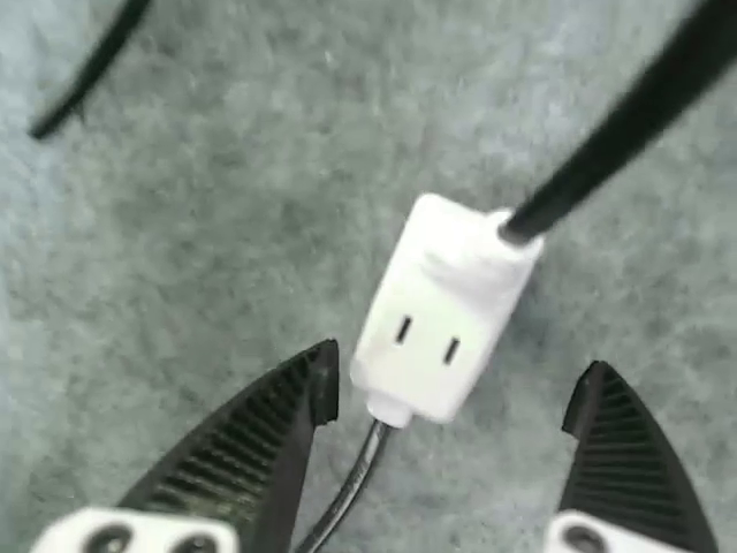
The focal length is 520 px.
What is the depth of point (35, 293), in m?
0.159
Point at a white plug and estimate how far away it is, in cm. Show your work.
Position in the image: (454, 281)
Endpoints: (381, 285), (497, 341)
Size in the image = √((497 - 381)² + (341 - 285)²) = 129 px
True size ≈ 3.1 cm
Depth = focal length · true size / size in the image = 520 · 3.1 / 129 = 12.5 cm
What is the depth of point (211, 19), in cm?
15.2
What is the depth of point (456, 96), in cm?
14.7
